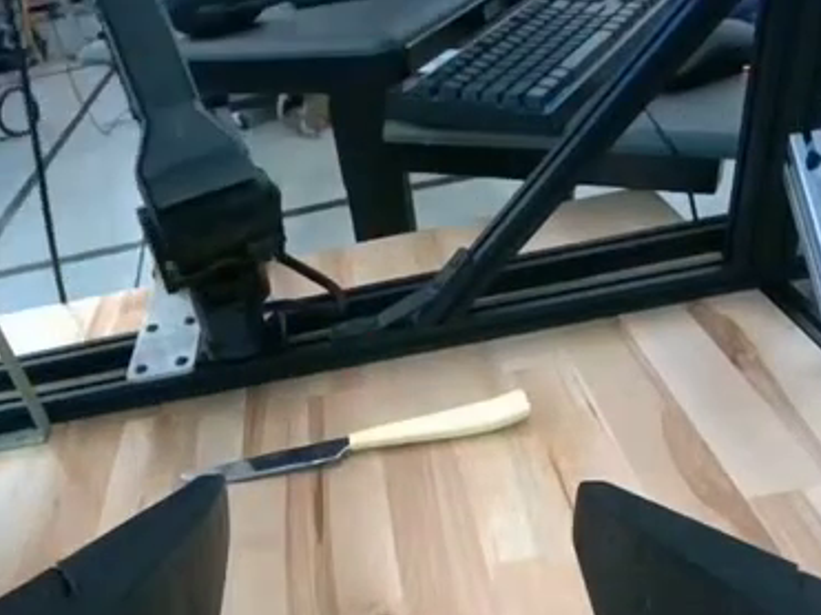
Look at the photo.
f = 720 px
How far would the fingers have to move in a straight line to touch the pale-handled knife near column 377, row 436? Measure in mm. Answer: 323 millimeters in a straight line.
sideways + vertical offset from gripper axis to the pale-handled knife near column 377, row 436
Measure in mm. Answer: It's 12 millimeters right and 123 millimeters down.
